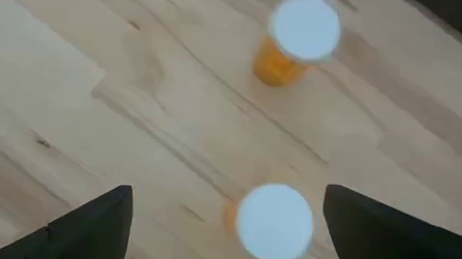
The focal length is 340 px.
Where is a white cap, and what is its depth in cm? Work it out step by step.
Location: (273, 219)
Edge pixels: (236, 223), (312, 223)
Apparent size = 312 − 236 = 76 px
Physical size ≈ 4.5 cm
Depth = focal length × physical size ÷ apparent size = 340 × 4.5 ÷ 76 = 20.1 cm
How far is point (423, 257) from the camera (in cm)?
6.5
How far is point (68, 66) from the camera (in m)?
0.264
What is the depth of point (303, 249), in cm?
19.1
